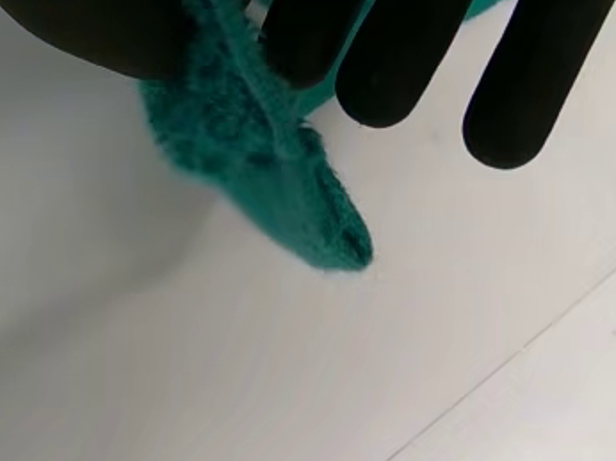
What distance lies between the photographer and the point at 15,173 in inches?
6.76

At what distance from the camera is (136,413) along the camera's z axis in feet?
0.636

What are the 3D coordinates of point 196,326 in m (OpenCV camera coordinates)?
(-0.031, 0.026, 0.201)

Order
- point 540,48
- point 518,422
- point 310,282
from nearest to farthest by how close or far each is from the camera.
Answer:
1. point 540,48
2. point 310,282
3. point 518,422

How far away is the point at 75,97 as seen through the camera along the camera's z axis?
178mm

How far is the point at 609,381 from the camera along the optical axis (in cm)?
30.1

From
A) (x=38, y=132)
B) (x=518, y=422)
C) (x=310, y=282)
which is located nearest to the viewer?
(x=38, y=132)

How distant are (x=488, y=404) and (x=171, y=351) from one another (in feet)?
0.412

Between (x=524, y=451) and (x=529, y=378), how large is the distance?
0.088 ft

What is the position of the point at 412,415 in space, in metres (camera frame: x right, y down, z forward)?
(0.035, 0.061, 0.245)

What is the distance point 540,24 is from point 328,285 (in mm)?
124

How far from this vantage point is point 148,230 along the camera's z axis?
7.53 inches

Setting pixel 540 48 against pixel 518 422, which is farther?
pixel 518 422

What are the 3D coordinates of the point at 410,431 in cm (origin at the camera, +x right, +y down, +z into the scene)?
(3.4, 6.6, 24.4)

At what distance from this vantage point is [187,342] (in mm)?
200

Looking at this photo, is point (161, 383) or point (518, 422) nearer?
point (161, 383)

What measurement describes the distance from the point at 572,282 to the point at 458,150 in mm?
79

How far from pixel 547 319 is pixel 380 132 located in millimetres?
107

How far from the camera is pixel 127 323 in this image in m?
0.190

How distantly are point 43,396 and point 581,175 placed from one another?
0.216 m

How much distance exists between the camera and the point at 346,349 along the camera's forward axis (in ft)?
0.749

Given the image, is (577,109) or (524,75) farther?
(577,109)

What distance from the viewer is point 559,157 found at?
27.9 centimetres
